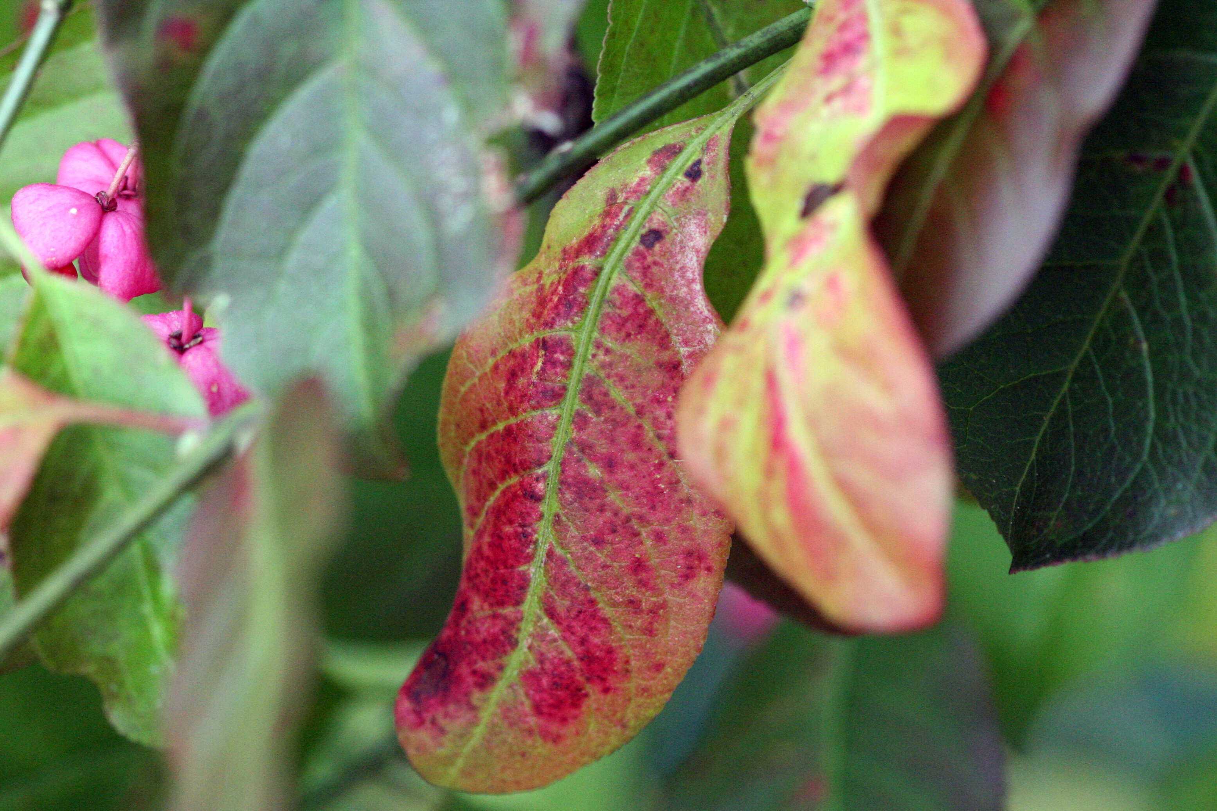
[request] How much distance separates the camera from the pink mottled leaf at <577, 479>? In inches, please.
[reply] Approximately 5.6 inches.
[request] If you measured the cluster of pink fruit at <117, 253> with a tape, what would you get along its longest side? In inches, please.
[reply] 1.1 inches or so.
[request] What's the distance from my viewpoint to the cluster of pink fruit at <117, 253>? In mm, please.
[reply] Roughly 147 millimeters.
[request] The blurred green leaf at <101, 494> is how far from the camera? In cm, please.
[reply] 13.0 centimeters or so.
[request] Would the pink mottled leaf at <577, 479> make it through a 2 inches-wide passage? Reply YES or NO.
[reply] YES
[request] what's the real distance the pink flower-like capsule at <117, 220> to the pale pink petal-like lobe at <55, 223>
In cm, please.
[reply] Just about 0.6 centimeters.
